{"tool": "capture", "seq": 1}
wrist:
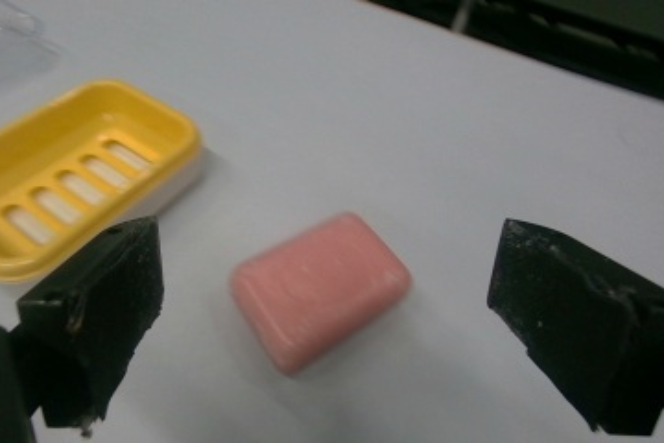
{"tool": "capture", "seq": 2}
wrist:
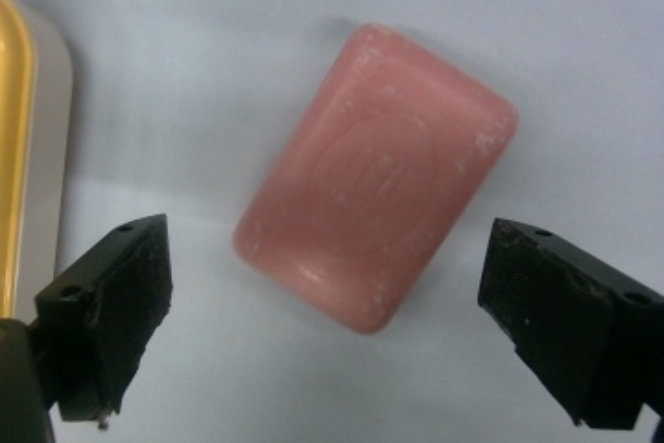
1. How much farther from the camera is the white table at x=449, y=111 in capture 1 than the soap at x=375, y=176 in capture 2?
21.4 cm.
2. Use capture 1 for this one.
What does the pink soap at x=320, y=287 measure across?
~5.5 cm.
